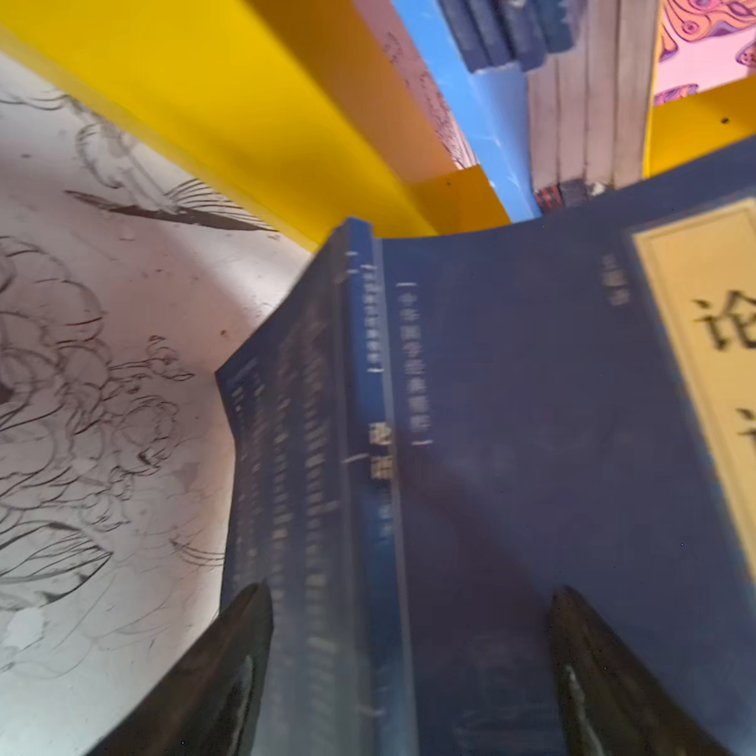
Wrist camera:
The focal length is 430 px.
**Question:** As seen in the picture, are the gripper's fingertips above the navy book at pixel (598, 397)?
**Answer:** no

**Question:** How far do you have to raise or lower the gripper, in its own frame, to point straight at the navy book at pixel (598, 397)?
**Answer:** up: 3.6 cm

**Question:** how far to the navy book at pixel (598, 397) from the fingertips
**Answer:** 6.5 cm

